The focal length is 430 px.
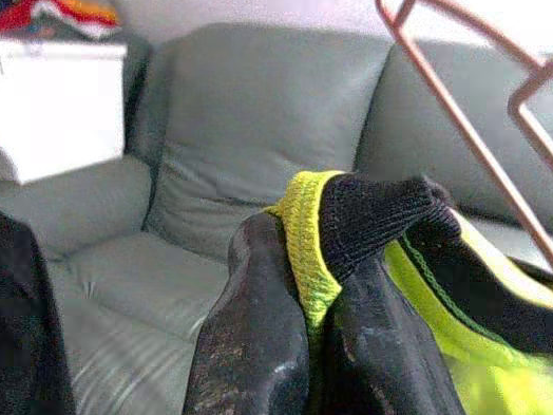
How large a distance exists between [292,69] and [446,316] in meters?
0.897

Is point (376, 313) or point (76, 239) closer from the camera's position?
point (376, 313)

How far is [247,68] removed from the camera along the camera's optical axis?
0.956 m

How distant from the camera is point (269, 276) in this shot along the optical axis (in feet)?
0.204

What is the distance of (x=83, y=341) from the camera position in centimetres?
69.1

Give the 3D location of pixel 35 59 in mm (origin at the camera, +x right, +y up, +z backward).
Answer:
(-491, 301, -862)

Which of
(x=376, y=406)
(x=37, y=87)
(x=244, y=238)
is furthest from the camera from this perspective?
(x=37, y=87)

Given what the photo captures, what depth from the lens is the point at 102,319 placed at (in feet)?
2.477

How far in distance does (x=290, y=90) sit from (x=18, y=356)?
69.1 cm

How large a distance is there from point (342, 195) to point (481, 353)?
5.8cm

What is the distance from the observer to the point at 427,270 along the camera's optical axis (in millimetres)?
86

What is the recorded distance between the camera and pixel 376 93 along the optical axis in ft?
3.044

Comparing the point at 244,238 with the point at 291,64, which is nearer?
the point at 244,238

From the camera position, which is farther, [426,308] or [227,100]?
[227,100]

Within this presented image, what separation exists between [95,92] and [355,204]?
3.501ft

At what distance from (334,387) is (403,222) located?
26 millimetres

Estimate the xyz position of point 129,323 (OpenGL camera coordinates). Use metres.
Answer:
(-0.264, -0.208, -0.759)

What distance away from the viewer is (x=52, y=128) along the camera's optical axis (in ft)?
3.032

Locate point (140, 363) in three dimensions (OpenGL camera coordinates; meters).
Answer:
(-0.213, -0.245, -0.663)

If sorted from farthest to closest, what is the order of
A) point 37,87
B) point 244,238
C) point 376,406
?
point 37,87, point 244,238, point 376,406

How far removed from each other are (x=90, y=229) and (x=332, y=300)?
0.991 metres

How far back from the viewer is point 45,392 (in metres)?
0.573

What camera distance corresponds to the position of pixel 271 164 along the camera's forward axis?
3.102ft
